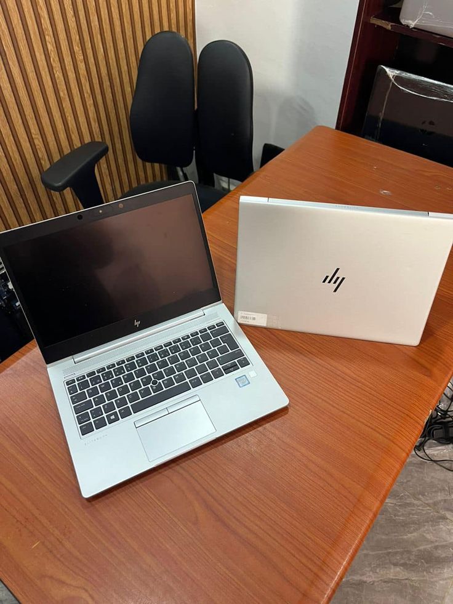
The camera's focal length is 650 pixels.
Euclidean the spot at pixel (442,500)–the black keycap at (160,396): 104.8 cm.
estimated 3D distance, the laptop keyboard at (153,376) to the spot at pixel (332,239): 36.9 cm.
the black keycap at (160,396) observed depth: 104.8 cm.
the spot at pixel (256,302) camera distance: 114.6 cm.
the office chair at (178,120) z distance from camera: 181.3 cm.
